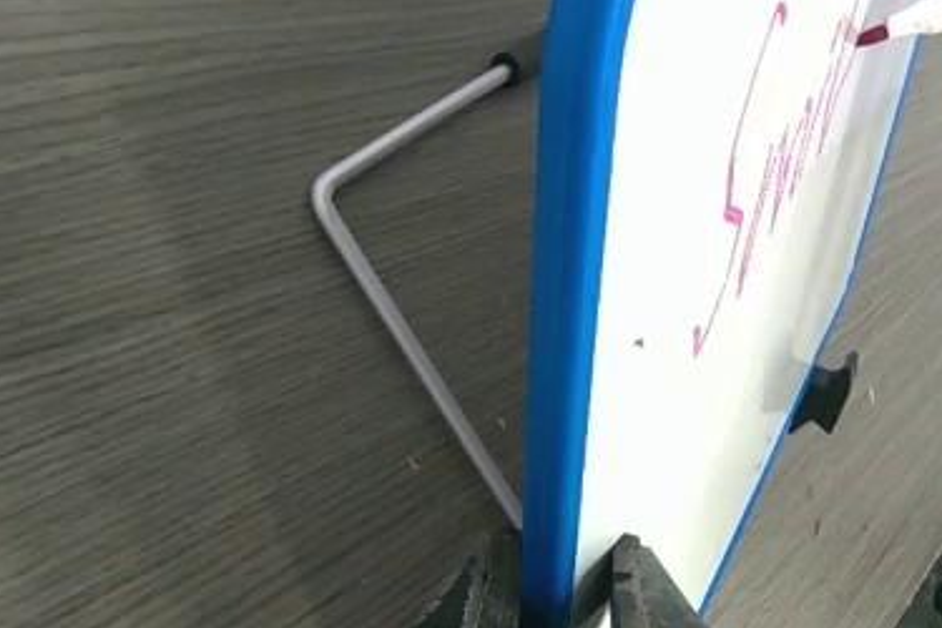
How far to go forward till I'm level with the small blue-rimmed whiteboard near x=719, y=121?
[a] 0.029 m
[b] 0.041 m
a
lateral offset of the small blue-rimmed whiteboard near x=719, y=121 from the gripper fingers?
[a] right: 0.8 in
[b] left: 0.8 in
a
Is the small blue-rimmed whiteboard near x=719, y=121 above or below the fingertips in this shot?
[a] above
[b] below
a
